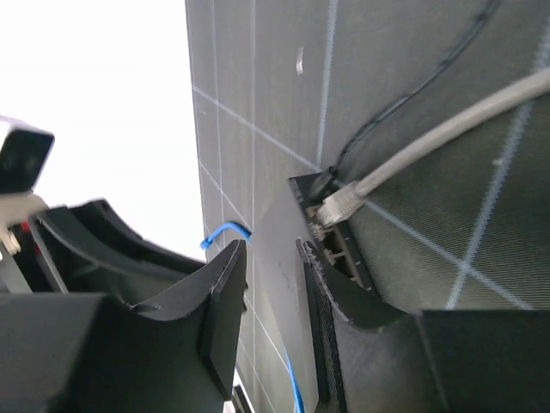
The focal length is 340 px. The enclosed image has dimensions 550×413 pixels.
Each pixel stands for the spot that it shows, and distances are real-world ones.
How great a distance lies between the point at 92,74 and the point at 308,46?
37.4cm

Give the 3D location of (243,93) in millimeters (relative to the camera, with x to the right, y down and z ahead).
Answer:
(-28, -96, 288)

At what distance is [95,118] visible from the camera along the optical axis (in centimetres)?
46.6

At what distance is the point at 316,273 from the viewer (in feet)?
0.331

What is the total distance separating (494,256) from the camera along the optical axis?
11.1cm

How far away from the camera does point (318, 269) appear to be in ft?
0.342

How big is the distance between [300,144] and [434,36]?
0.110 m

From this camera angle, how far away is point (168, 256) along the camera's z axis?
0.729ft

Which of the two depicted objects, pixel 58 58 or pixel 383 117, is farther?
pixel 58 58

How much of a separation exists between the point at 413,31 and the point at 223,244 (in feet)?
1.263

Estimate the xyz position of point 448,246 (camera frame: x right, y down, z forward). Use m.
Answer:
(0.065, 0.015, 0.127)

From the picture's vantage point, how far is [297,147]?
221mm

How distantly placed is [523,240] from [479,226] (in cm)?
1.4

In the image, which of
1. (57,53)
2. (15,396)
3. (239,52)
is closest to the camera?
(15,396)

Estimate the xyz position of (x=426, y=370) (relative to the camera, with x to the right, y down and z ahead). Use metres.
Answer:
(0.014, 0.015, 0.030)

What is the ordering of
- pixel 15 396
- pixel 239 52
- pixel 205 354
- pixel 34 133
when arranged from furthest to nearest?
pixel 239 52 > pixel 34 133 > pixel 205 354 > pixel 15 396

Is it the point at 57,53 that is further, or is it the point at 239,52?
the point at 57,53

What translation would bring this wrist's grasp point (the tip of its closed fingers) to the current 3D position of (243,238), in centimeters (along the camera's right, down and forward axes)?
(-3.3, 1.8, 22.0)

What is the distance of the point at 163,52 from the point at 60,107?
15.5cm

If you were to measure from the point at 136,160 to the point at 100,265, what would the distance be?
374mm

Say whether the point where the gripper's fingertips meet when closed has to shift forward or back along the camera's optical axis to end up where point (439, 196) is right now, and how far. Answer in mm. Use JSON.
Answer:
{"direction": "back", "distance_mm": 23}

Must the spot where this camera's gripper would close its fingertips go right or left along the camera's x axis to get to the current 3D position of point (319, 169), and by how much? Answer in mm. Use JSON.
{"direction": "right", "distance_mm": 28}

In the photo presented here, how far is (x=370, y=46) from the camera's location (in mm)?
145

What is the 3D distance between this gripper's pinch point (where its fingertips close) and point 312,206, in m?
0.040

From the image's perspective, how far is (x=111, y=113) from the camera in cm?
47.1

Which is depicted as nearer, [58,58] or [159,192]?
[58,58]

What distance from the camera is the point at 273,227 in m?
0.216
